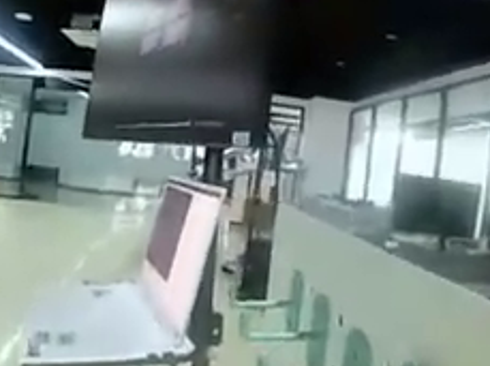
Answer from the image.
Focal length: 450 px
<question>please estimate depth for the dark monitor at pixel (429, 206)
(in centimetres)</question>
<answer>269.1</answer>
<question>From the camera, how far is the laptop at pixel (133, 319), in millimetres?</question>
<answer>720</answer>
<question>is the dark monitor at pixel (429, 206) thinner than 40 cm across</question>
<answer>Yes</answer>
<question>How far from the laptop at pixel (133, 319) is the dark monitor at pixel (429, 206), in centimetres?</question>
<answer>231.0</answer>
